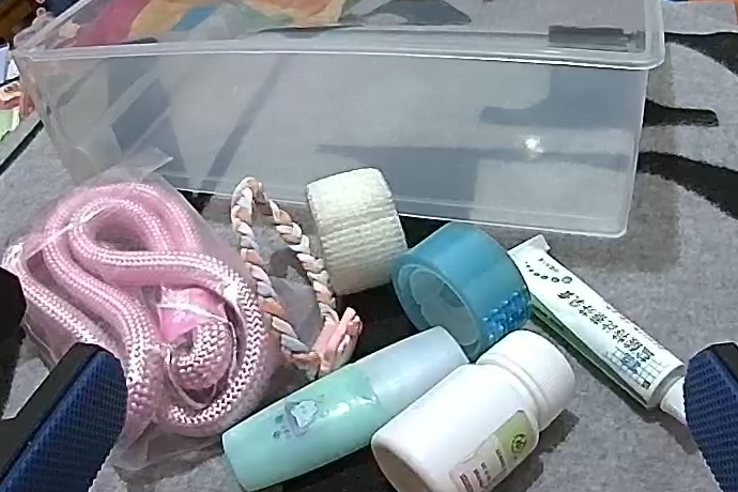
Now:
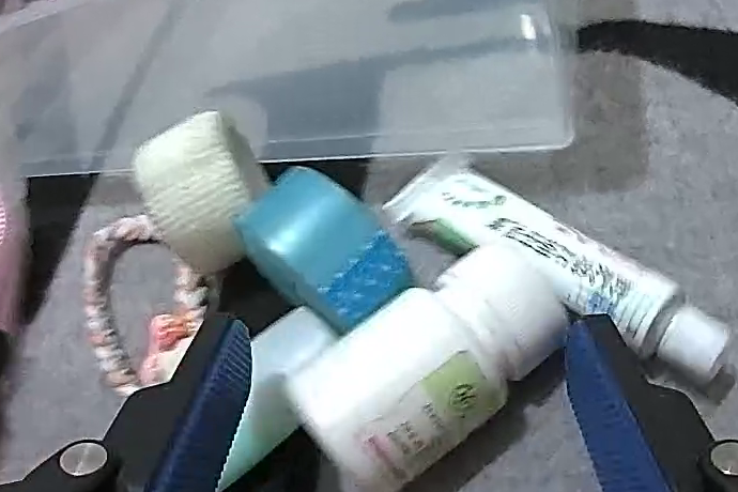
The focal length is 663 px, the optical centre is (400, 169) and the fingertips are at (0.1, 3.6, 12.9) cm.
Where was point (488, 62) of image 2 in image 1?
[564, 168]
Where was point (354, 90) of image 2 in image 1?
[450, 169]
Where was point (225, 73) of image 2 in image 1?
[330, 135]
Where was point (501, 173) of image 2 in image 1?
[566, 251]
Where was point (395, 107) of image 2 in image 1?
[483, 188]
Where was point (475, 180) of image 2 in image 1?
[550, 260]
